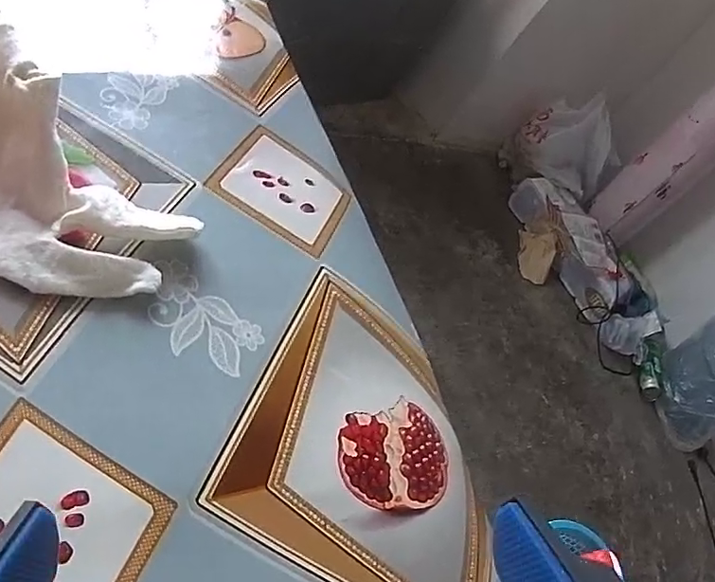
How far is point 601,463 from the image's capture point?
109.5cm

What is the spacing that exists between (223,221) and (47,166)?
0.088m

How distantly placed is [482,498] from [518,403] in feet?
0.752

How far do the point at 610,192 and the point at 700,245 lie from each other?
1.015 feet

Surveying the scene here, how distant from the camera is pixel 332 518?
0.213 meters

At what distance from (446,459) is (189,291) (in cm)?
14.0

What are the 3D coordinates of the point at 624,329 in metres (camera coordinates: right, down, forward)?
(0.645, 0.077, 1.295)

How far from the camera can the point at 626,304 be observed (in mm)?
1368

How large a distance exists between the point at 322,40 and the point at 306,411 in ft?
3.203

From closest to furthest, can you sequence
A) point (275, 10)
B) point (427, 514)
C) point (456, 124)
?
point (427, 514) → point (275, 10) → point (456, 124)

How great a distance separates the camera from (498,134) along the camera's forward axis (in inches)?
58.09

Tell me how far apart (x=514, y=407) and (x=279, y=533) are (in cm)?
91.0

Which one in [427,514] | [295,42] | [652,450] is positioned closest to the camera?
[427,514]

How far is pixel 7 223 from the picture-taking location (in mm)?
206

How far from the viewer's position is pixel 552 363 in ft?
3.856

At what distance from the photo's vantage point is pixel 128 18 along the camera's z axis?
327 millimetres

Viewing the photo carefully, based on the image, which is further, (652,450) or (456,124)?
(456,124)

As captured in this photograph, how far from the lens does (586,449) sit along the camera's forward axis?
42.93 inches

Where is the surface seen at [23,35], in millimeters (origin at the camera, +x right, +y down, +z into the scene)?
(-186, -155, 274)

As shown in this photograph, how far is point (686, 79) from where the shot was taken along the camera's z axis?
1.402 m

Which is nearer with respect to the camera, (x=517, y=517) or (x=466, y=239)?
(x=517, y=517)

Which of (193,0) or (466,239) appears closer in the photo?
(193,0)

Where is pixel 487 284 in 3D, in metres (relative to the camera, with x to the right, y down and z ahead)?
(0.273, -0.016, 1.202)
